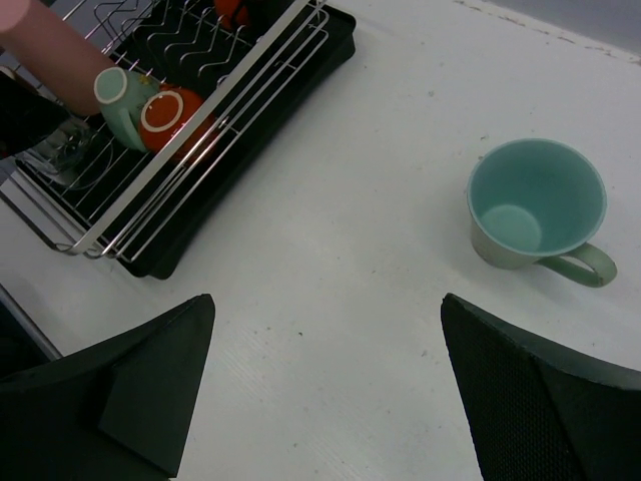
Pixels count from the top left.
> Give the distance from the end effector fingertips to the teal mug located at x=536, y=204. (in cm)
Roughly 32.7 centimetres.
